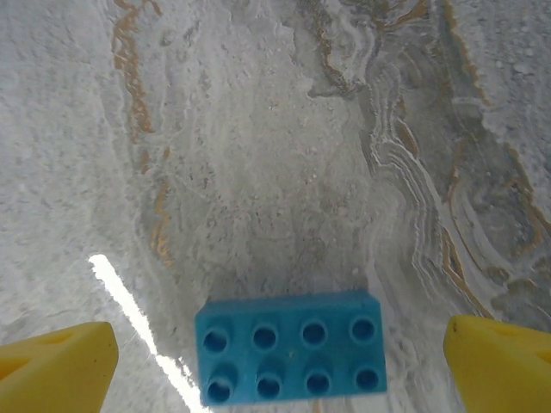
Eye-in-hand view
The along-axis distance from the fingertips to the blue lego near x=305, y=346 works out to 0.012 m.
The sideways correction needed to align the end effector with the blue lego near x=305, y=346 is 0.009 m right.
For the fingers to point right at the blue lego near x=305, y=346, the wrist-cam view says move down.
